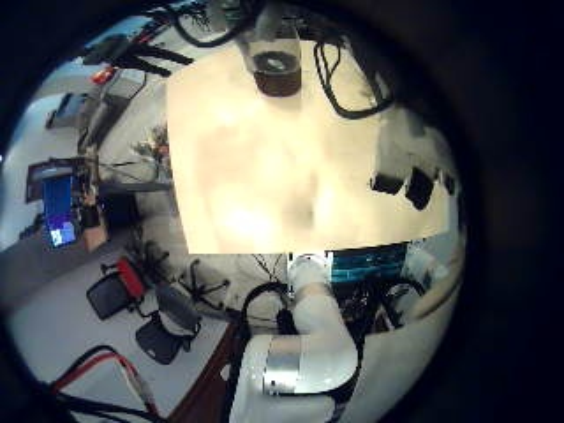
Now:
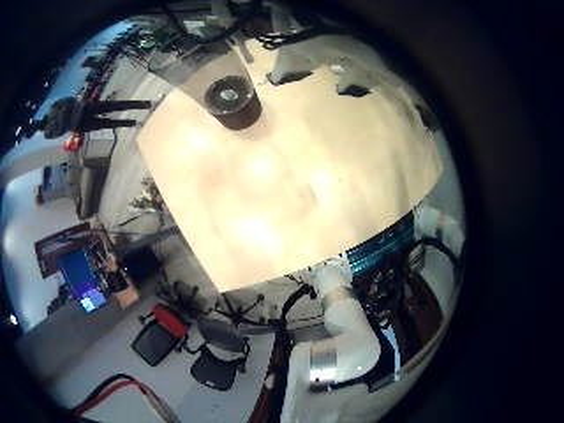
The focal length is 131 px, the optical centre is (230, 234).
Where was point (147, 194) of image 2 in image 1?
[152, 142]
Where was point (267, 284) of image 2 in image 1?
[236, 272]
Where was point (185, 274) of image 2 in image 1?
[161, 236]
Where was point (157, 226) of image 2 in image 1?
[150, 177]
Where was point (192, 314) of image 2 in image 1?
[155, 278]
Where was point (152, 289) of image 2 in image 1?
[123, 242]
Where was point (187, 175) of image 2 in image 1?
[202, 121]
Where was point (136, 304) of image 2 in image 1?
[103, 247]
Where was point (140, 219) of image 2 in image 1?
[135, 165]
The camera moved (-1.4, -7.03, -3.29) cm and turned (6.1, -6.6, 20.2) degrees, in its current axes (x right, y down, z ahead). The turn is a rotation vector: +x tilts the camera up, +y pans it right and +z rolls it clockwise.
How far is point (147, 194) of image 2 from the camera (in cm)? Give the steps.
In image 1: (152, 142)
Lens distortion: too large to triangulate
Depth by eye ≈ 114.4 cm
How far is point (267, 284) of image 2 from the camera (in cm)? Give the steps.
In image 1: (236, 272)
Lens distortion: small
With the camera's turn undone = (236, 272) rotated by (-6.1, 6.6, -20.2) degrees = (268, 281)
Shift in y = 281 − 284 = -3 px, too small to triangulate
Depth by eye ≈ 127.9 cm
